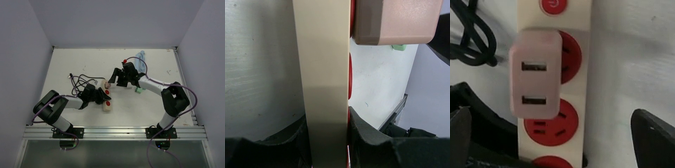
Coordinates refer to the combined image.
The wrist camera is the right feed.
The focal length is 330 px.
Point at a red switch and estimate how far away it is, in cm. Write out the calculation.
Location: (555, 1)
Edge pixels: (540, 1), (567, 1)
Apparent size = 567 − 540 = 27 px
Physical size ≈ 1.6 cm
Distance = focal length × physical size / apparent size = 330 × 1.6 / 27 = 19.6 cm
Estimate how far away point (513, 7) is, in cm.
27.5
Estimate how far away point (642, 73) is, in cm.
21.5
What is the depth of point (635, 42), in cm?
21.1
